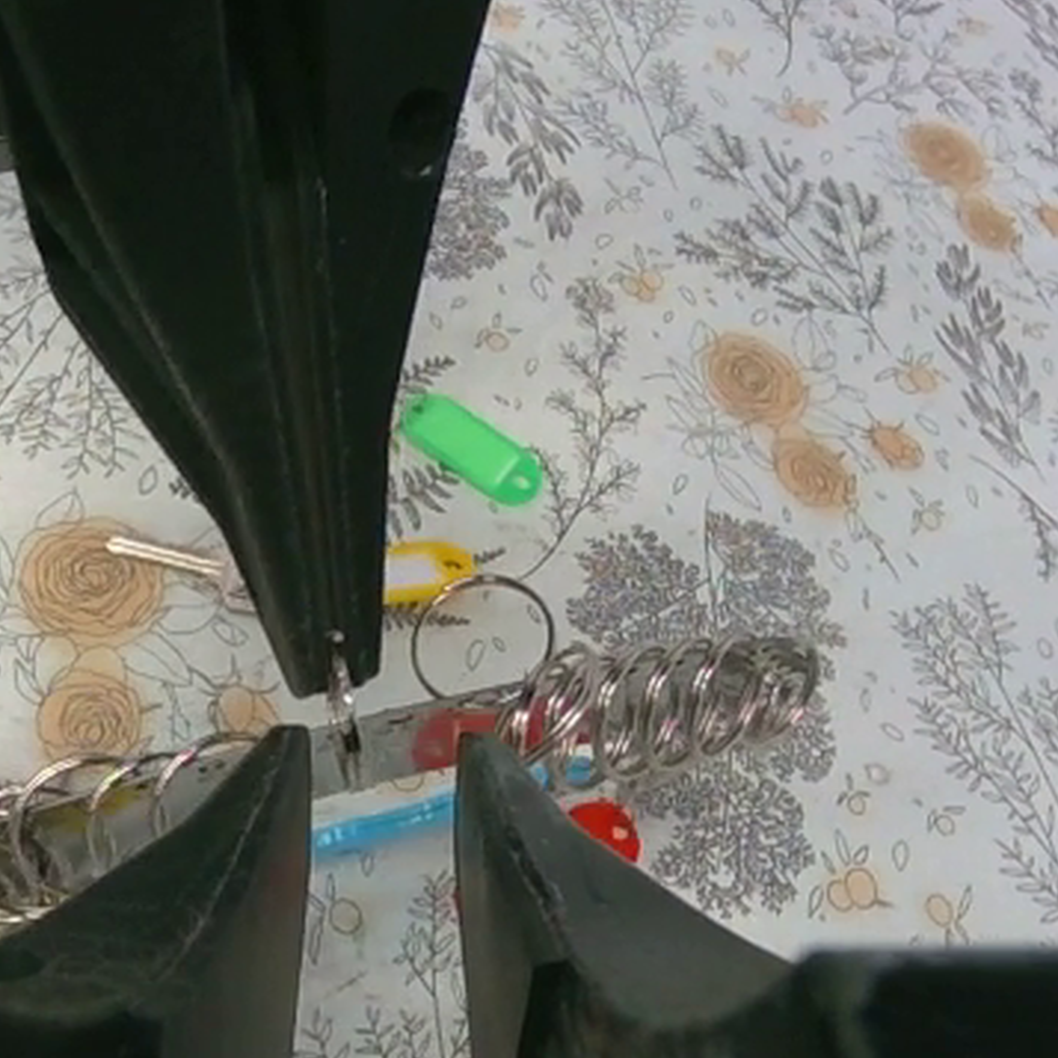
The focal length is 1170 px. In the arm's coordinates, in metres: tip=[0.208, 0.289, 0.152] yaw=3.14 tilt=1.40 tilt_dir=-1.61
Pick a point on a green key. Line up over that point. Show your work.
Green key: at (440, 425)
Spot straight below the gripper: (258, 992)
Error right in the picture ≈ 0.046 m
Error up in the picture ≈ 0.170 m
Picture right, in the arm's axes = (cos(yaw), sin(yaw)) = (cos(3.14), sin(3.14)) = (-1.000, 0.002)
Picture up, in the arm's axes = (-sin(yaw), cos(yaw)) = (-0.002, -1.000)
Move = error right × picture right + error up × picture up = 0.046 × (-1.000, 0.002) + 0.170 × (-0.002, -1.000) = (-0.046, -0.170) m
Target = tip + move = (0.208, 0.289) + (-0.046, -0.170) = (0.162, 0.119) m
Length of the move = √((-0.046)² + (-0.170)²) = 0.176 m
Already lined up (within 0.02 m)? 0.176 ≥ 0.02, so no
